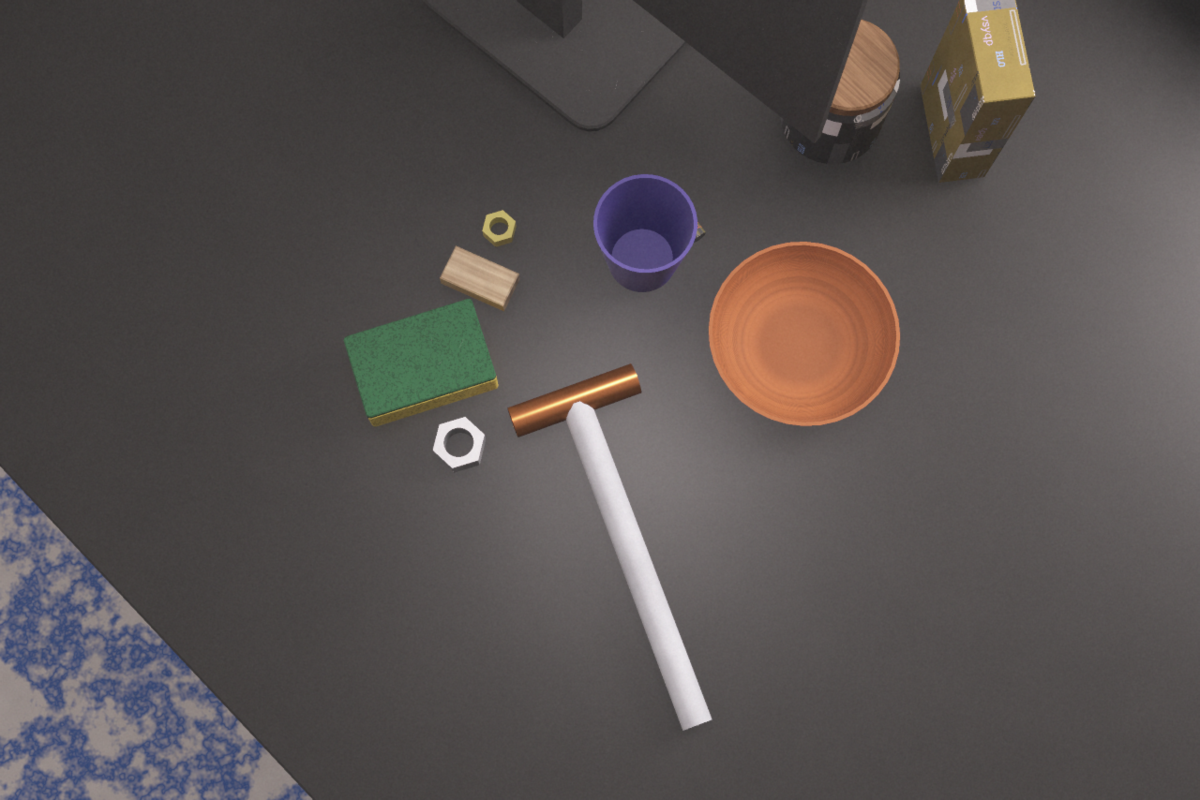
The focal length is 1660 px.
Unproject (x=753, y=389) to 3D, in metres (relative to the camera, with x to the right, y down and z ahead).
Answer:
(0.129, -0.009, 1.389)

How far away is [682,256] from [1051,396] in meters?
0.34

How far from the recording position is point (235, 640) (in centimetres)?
135.2

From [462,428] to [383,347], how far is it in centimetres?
9.4

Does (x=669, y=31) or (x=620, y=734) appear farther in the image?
(x=669, y=31)

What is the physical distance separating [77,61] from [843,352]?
72.2 centimetres

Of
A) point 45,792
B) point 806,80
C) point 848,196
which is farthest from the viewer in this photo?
point 45,792

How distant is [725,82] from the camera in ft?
4.82

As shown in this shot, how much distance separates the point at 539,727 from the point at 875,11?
696 mm

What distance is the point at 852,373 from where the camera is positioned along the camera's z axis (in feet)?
4.58

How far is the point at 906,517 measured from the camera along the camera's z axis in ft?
4.52

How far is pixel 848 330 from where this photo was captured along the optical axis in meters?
1.41

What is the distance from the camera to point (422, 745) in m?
1.33

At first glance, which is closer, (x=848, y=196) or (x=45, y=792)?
(x=848, y=196)

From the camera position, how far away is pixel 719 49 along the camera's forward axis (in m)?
1.32

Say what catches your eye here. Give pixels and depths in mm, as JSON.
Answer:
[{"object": "nut", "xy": [495, 219], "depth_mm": 1427}, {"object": "sponge", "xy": [421, 362], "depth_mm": 1366}]

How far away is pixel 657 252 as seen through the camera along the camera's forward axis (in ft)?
4.68

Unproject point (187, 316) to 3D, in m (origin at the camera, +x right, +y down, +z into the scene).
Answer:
(-0.353, -0.072, 1.415)
